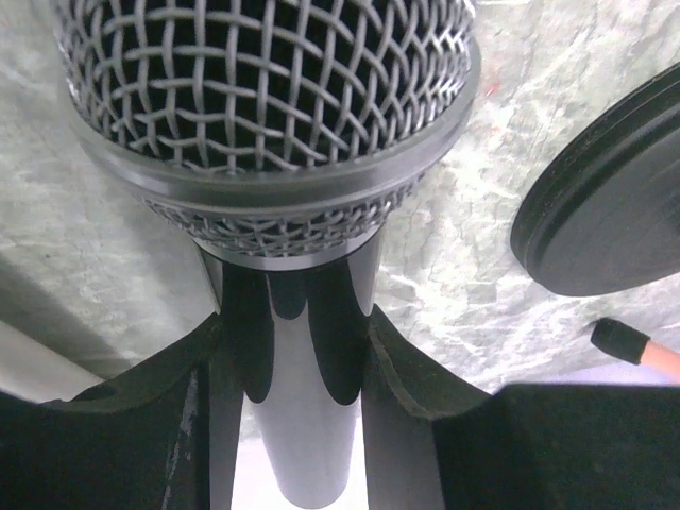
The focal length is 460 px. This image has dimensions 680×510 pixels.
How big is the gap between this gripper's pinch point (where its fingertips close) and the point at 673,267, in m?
0.139

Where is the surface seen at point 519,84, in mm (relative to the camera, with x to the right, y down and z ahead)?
(42, -40, 110)

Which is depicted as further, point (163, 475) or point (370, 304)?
point (370, 304)

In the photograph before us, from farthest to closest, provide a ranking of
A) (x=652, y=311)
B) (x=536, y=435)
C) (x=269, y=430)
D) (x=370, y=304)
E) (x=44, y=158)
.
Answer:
1. (x=652, y=311)
2. (x=269, y=430)
3. (x=370, y=304)
4. (x=44, y=158)
5. (x=536, y=435)

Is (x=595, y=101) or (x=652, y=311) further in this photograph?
(x=652, y=311)

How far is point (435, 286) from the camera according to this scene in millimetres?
183

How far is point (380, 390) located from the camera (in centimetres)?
8.6

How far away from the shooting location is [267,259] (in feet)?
0.292

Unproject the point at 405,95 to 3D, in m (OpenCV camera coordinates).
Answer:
(0.009, -0.023, 0.066)

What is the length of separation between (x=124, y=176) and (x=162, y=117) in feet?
0.040

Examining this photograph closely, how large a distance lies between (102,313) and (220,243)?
3.11 inches

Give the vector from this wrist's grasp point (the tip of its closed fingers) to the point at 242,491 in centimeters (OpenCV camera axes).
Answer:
(-5.3, 13.9, 15.5)

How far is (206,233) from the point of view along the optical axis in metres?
0.079

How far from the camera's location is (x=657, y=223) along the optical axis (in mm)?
148

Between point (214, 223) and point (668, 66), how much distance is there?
4.74 inches

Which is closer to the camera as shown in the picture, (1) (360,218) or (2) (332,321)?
(1) (360,218)

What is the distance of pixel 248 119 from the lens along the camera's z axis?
61 millimetres

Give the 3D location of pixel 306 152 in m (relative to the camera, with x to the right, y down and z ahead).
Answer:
(-0.005, -0.014, 0.065)

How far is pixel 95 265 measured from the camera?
120 millimetres

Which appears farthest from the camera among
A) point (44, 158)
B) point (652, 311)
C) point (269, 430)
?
point (652, 311)

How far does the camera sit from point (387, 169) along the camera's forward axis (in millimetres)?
71

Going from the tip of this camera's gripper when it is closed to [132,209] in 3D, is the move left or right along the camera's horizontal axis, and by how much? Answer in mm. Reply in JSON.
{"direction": "left", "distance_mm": 38}

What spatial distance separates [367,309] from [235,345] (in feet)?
0.111

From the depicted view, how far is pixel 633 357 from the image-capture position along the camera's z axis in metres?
0.256

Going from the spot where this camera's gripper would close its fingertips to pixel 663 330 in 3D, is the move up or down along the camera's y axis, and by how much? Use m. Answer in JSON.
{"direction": "down", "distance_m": 0.035}

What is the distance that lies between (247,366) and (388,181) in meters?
0.070
